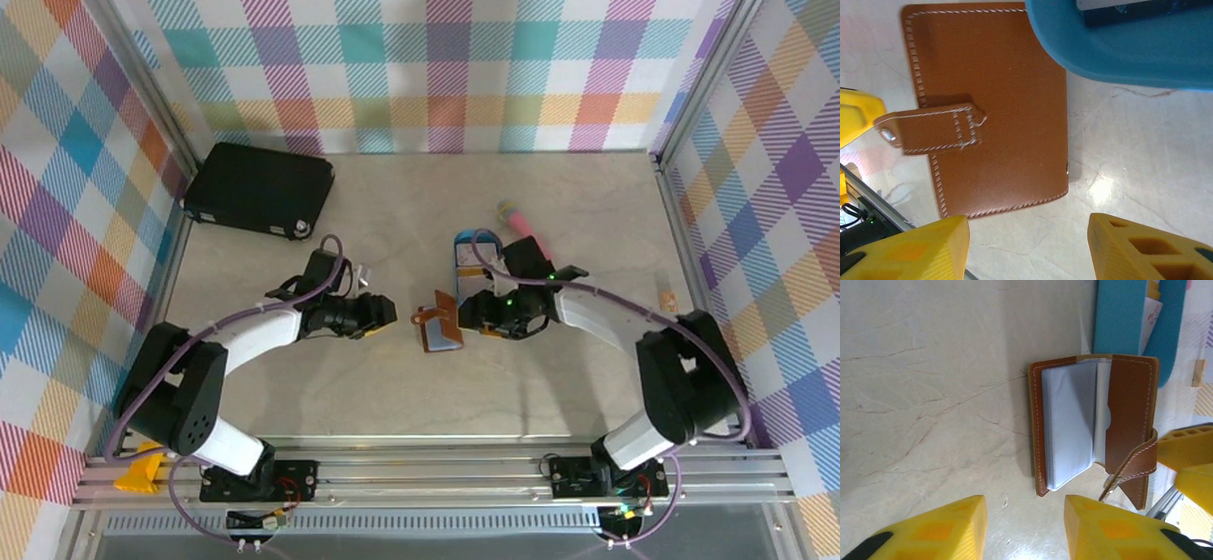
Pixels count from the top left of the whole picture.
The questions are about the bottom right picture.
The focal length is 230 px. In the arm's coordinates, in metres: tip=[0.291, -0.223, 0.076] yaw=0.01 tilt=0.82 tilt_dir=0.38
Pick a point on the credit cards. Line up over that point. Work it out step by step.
Credit cards: pixel (1152, 316)
Going straight down, the gripper lands at: (955, 468)
Gap right in the image ≈ 0.206 m
Gap up in the image ≈ 0.112 m
Image right, in the arm's axes = (cos(yaw), sin(yaw)) = (cos(0.01), sin(0.01)) = (1.000, 0.010)
Image up, in the arm's axes = (-sin(yaw), cos(yaw)) = (-0.010, 1.000)
Move = gap right · image right + gap up · image up = 0.206 · (1.000, 0.010) + 0.112 · (-0.010, 1.000) = (0.205, 0.114) m
Goal = tip + move = (0.291, -0.223) + (0.205, 0.114) = (0.496, -0.109) m
Distance to move = √(0.205² + 0.114²) = 0.235 m
Lined up to begin with (within 0.02 m)? 0.235 ≥ 0.02, so no
